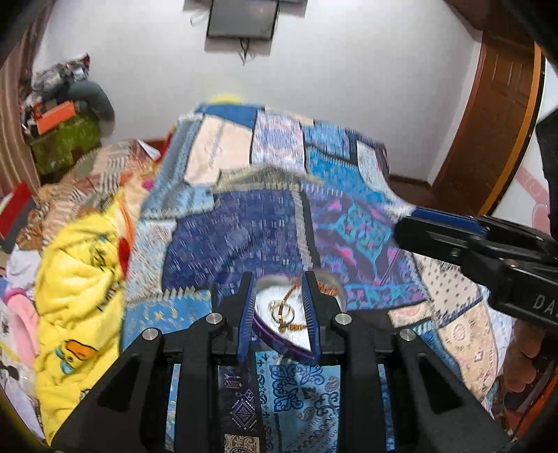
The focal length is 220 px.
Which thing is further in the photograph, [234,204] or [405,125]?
[405,125]

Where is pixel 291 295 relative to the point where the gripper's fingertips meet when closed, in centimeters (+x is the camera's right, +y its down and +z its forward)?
(1.2, 3.7, 8.0)

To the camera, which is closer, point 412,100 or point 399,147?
point 412,100

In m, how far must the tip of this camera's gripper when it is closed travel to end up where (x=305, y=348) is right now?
0.08

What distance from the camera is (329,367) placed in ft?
0.56

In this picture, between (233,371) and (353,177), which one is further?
(353,177)

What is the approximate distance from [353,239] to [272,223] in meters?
0.13

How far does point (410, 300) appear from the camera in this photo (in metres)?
0.26

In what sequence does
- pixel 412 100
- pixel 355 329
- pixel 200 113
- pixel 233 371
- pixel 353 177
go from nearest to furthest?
pixel 355 329
pixel 233 371
pixel 200 113
pixel 353 177
pixel 412 100

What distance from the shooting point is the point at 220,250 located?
0.26 meters

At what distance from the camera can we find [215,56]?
3.219ft

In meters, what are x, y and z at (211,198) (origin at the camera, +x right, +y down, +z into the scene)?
(-0.113, -0.043, 0.341)

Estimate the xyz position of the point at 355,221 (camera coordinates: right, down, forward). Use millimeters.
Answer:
(124, -6, 337)

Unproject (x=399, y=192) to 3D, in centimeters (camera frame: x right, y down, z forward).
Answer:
(109.9, -29.5, 173.5)

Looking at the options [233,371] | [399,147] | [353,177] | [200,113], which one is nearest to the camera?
[233,371]

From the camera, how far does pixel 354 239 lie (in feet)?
1.04

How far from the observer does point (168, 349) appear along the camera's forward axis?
61mm

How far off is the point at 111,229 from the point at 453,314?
2.036 ft

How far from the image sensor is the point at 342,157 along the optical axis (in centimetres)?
71.9

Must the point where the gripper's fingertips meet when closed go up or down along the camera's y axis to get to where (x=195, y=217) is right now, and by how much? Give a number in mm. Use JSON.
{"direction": "up", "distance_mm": 45}

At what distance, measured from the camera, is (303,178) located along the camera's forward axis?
0.44 metres

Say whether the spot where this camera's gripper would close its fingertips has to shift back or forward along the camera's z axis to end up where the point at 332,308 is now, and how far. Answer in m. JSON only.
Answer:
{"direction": "back", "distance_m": 0.043}

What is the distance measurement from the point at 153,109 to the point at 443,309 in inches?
67.01

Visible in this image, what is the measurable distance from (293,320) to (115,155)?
3.171ft

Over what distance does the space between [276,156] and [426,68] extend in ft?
5.60

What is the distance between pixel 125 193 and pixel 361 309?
20.95 inches

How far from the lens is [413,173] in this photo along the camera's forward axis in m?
1.87
